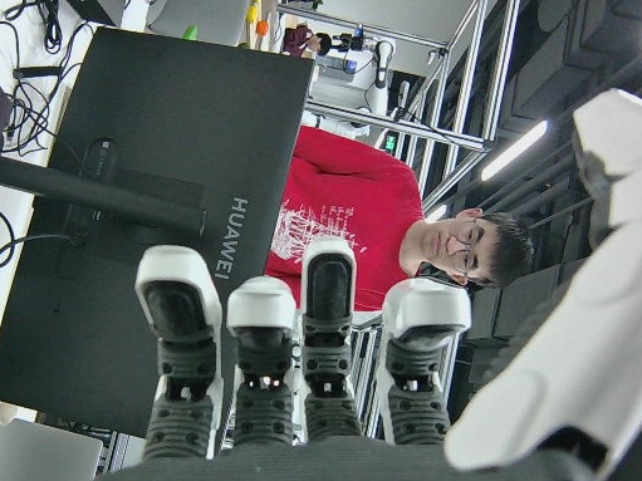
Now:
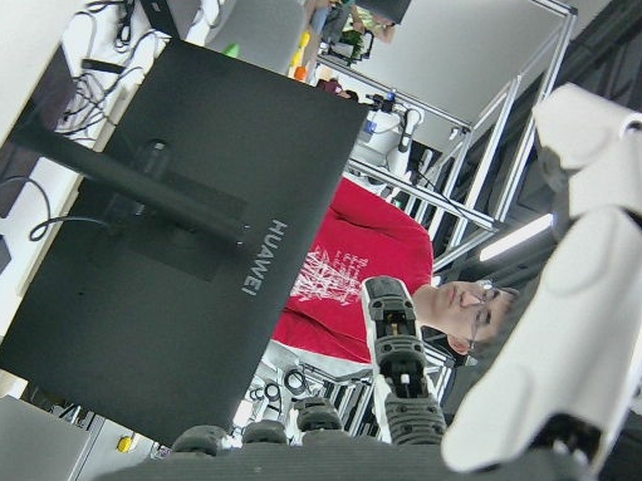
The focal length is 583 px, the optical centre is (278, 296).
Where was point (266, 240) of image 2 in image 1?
[231, 220]
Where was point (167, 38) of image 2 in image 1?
[98, 27]
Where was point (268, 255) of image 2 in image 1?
[234, 235]
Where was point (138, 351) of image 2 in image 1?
[125, 357]
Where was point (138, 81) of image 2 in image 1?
[75, 80]
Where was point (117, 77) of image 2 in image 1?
[57, 79]
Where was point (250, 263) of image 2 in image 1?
[219, 246]
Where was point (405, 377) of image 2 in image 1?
moved
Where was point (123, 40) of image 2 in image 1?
[54, 40]
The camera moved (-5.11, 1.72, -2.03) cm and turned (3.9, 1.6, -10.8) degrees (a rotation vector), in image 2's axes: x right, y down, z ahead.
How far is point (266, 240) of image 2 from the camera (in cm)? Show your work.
Match in image 1: (231, 220)
Lens distortion: small
Corrected for the turn = (231, 220) rotated by (-3.9, -1.6, 10.8) degrees = (226, 251)
Disparity in x = 226 - 266 = -40 px
Pixels from centre = 226 - 278 = -52 px
Depth = (focal length · move right - pixels from centre · move ahead) / disparity = (583 · (-5.11) - (-52) · (-2.03)) / (-40) = (-2979.13 - 105.56) / (-40) = -3084.69 / (-40) = 77.1 cm
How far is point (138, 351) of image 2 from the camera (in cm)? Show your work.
Match in image 1: (125, 357)
Lens distortion: small
Corrected for the turn = (125, 357) rotated by (-3.9, -1.6, 10.8) degrees = (94, 366)
Disparity in x = 94 - 138 = -44 px
Pixels from centre = 94 - 278 = -184 px
Depth = (focal length · move right - pixels from centre · move ahead) / disparity = (583 · (-5.11) - (-184) · (-2.03)) / (-44) = (-2979.13 - 373.52) / (-44) = -3352.65 / (-44) = 76.2 cm
